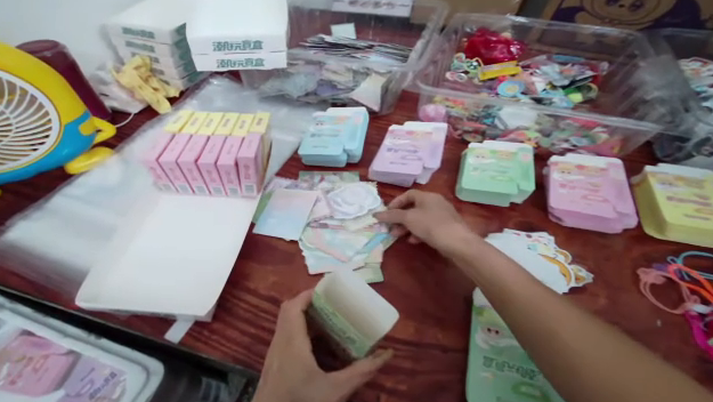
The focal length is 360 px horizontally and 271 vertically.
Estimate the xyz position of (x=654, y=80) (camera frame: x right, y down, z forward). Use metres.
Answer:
(0.463, -0.253, 0.587)

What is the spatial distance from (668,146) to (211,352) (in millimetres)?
735

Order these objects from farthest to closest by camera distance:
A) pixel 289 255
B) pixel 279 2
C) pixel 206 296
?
pixel 279 2
pixel 289 255
pixel 206 296

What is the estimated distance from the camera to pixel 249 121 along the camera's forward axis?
47.1cm

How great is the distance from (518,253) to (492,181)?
0.401ft

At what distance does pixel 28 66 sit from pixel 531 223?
0.683 metres

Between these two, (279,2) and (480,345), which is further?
(279,2)

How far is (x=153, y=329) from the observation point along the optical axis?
37.0 cm

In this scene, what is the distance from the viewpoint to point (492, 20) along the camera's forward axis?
2.386 ft

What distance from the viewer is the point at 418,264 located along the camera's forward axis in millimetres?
441

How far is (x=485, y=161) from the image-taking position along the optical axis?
0.528m

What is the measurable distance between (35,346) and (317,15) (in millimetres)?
1067

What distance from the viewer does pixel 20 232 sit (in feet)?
1.384

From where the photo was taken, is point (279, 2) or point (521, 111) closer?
point (279, 2)

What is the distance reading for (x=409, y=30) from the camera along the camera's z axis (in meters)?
0.857

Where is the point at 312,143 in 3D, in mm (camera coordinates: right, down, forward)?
(-65, -113, 515)

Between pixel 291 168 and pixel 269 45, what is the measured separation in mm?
235

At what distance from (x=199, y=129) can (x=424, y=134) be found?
32.7 centimetres

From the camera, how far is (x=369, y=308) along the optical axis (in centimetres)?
27.8

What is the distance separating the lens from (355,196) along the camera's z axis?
1.566ft

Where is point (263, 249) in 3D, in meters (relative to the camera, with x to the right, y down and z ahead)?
(-0.115, 0.077, 0.440)

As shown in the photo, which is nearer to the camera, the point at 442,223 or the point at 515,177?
the point at 442,223

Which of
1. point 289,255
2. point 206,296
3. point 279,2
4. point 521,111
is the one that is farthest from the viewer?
point 521,111
